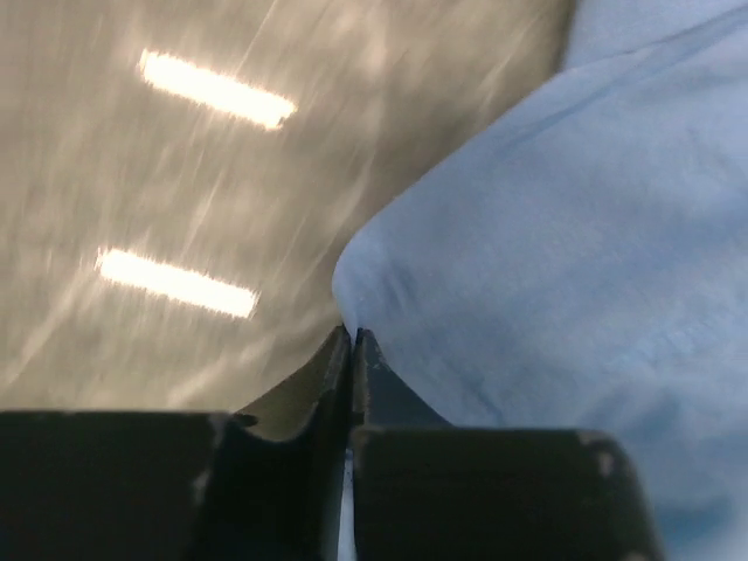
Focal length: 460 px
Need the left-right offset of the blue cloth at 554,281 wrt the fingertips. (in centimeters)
6.6 centimeters to the right
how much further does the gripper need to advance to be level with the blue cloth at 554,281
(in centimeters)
1.6 centimeters
